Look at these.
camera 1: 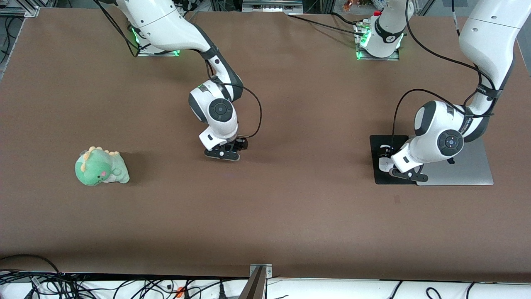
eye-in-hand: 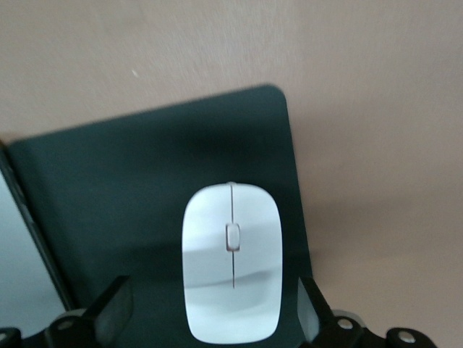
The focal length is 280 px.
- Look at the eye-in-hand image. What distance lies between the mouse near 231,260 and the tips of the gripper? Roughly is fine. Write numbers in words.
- Seventeen millimetres
